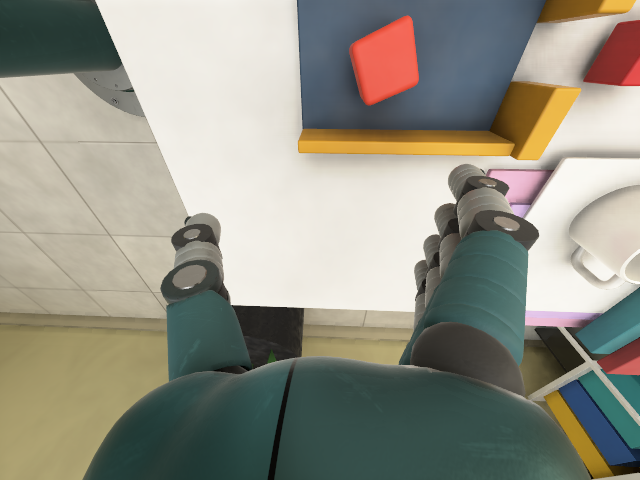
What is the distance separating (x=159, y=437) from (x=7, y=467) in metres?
2.477

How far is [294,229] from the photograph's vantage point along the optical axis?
1.115ft

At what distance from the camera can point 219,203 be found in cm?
31.7

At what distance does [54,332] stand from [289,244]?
2.780 meters

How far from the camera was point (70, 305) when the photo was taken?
1.900 m

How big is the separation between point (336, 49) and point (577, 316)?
598 millimetres

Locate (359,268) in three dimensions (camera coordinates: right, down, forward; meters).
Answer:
(0.067, 0.049, 0.386)

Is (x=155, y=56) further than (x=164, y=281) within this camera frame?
Yes

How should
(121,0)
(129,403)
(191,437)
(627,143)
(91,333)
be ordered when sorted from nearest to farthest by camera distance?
(191,437) < (121,0) < (627,143) < (129,403) < (91,333)

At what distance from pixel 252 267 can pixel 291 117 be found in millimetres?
251

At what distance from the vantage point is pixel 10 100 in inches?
36.93

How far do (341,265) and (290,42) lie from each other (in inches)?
11.50

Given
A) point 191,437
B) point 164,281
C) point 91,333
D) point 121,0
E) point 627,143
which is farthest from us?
point 91,333

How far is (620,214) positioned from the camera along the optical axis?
9.53 inches

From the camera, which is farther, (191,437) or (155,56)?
(155,56)

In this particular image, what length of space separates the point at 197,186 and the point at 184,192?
23 millimetres

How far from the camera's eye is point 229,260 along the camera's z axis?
388 millimetres

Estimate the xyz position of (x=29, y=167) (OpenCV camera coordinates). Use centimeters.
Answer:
(-144.3, -36.0, 112.4)

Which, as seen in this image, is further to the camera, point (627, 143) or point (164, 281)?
point (627, 143)

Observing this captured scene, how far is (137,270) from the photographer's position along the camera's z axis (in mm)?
1581

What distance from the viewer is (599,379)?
3.862 feet

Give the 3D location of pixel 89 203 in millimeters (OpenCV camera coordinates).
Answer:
(-1267, -201, 1244)

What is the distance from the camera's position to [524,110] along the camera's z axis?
19.8 cm
